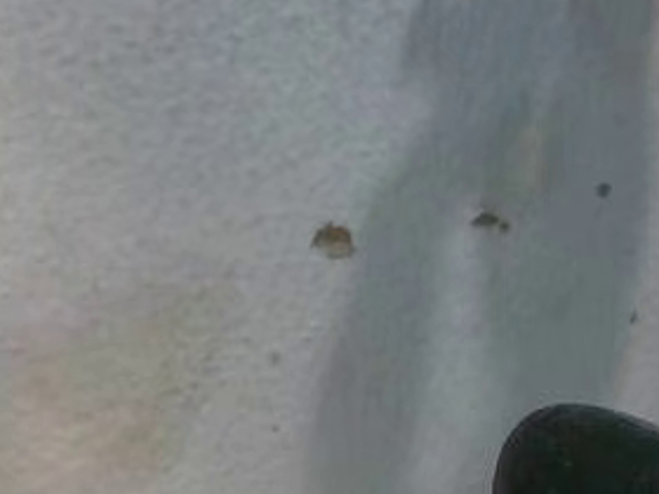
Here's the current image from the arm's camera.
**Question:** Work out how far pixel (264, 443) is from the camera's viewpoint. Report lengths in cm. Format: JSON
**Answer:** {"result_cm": 18.9}

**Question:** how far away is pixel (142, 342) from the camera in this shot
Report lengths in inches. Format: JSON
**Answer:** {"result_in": 6.6}

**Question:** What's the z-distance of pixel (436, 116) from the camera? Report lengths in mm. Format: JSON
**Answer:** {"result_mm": 179}

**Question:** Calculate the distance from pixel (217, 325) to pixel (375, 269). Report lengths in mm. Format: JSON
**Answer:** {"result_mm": 32}

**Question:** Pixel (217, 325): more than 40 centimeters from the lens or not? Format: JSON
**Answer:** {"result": false}

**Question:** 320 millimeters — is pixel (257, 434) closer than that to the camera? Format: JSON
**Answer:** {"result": true}

